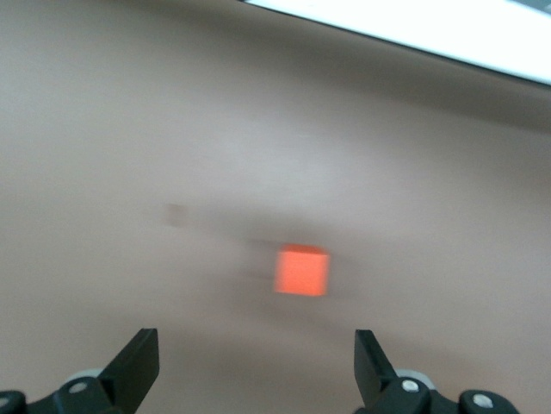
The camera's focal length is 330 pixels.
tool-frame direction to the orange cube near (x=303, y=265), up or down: down
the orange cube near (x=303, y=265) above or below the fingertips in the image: above
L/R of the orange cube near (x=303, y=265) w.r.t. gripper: right
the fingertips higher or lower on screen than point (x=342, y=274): lower
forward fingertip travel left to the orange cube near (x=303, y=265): 22 centimetres
